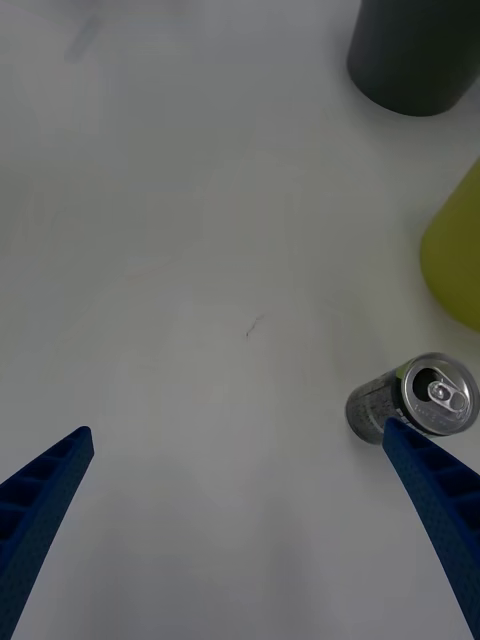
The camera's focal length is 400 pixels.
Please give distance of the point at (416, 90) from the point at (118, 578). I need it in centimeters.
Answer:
55.6 cm.
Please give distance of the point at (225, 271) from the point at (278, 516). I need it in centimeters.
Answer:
21.2 cm.
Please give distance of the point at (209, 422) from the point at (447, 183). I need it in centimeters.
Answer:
37.5 cm.
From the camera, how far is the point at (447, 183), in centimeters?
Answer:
44.1 cm.
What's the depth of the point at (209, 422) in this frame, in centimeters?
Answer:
31.7 cm.
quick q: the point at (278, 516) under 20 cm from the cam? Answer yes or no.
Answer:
No.
